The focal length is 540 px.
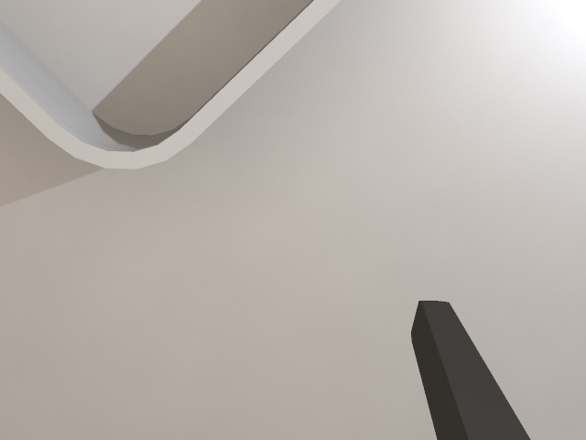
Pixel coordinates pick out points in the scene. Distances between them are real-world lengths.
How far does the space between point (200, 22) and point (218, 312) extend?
0.298 ft

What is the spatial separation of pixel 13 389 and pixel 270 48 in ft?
0.470

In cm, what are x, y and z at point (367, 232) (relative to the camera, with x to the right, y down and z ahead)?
(2.4, 0.4, 17.6)

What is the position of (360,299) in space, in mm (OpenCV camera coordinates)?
(23, 27, 183)

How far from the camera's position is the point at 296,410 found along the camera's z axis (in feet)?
0.630

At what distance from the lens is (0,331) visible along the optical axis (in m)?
0.173

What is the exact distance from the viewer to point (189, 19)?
150mm

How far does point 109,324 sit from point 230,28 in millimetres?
102

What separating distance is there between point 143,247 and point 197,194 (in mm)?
25

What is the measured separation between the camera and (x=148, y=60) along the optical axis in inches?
5.98

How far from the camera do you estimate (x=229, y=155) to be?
0.165 metres

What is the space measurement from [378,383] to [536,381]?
0.058 meters

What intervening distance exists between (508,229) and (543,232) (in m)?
0.012

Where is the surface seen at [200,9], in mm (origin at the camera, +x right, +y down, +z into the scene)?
(-26, -59, 150)

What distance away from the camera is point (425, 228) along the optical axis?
0.585ft

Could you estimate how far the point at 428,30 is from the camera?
0.528 feet

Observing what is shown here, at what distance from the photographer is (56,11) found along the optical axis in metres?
0.146

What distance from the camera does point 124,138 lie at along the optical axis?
0.147 m
